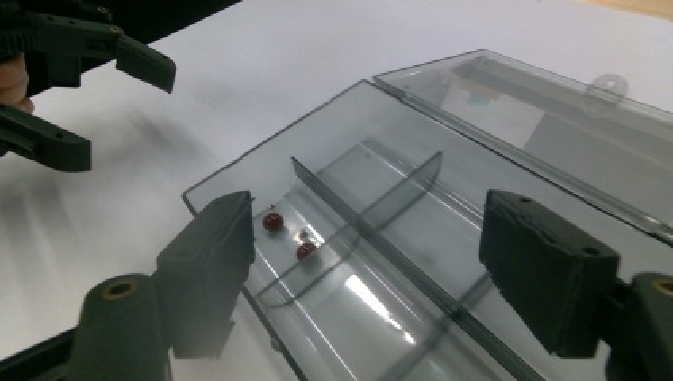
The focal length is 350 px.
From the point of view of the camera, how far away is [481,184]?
0.181 metres

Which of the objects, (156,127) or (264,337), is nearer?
(264,337)

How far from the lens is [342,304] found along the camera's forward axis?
6.50 inches

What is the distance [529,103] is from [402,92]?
10.0cm

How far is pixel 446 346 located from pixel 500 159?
8.5 centimetres

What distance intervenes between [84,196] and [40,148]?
0.104m

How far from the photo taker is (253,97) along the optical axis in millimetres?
292

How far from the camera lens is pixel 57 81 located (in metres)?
0.223

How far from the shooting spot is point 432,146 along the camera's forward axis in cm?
19.1

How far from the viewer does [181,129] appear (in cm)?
28.2

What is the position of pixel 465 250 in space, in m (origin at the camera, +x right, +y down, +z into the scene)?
(0.065, 0.030, 0.171)

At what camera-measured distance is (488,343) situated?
0.427 feet

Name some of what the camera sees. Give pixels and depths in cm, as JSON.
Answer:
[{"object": "box", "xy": [411, 229], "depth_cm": 18.5}]

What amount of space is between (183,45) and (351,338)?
370 millimetres

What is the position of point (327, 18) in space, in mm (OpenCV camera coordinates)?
(-9, -181, 362)

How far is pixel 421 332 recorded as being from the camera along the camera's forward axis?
15.1 centimetres

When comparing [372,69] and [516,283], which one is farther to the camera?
[372,69]

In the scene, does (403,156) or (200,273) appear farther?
(403,156)
